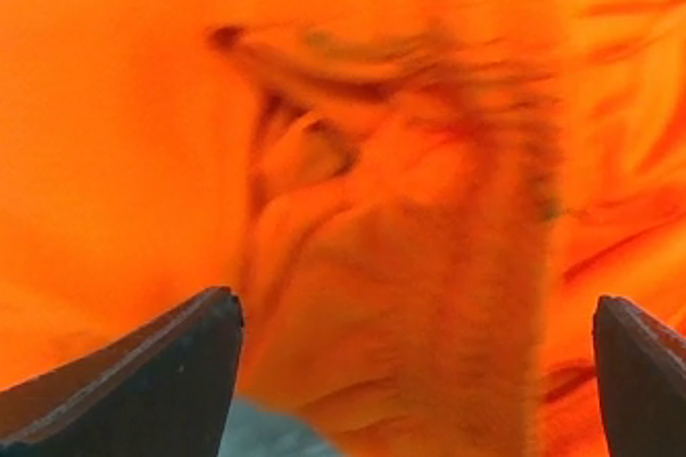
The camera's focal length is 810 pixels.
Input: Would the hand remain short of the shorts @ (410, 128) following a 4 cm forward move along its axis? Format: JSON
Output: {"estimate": true}
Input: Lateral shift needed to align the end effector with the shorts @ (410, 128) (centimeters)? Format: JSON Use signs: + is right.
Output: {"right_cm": -0.4}
